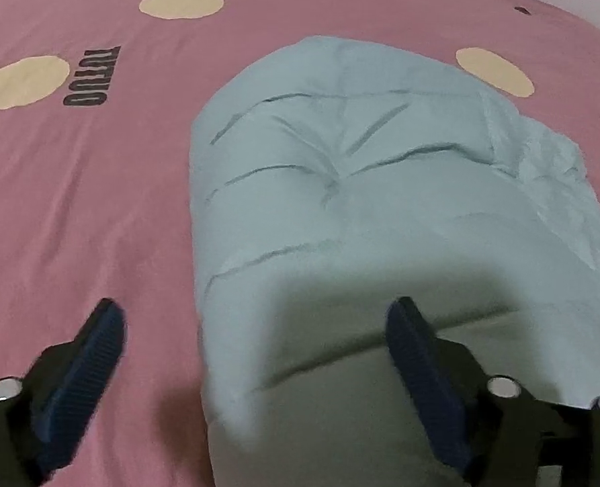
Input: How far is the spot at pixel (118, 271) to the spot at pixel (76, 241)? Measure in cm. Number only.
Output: 3.6
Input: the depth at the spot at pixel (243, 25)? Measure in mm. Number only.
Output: 404
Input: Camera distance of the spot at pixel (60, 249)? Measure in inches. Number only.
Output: 8.4
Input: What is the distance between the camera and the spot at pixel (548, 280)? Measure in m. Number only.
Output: 0.154
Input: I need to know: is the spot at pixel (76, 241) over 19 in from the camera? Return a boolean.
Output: false
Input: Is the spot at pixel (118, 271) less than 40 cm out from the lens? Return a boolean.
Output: true
